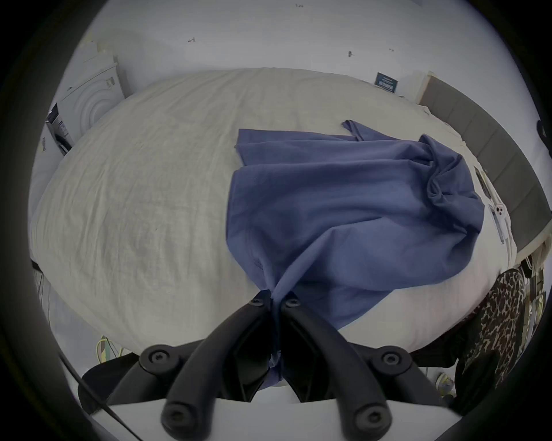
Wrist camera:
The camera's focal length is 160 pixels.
the point at x=392, y=212 distance to camera	151 millimetres
distance from the shirt at pixel x=344, y=202 to the point at x=392, y=212	61 millimetres
camera-to-shirt at pixel x=344, y=202 distance	153 millimetres
camera-to-point at x=313, y=181 distance	156 millimetres
d(the point at x=313, y=181, the point at x=138, y=216)	197 millimetres
viewer distance to the point at x=304, y=118	254 millimetres
the point at x=159, y=193-to-point at x=164, y=108 depth gap	132 millimetres
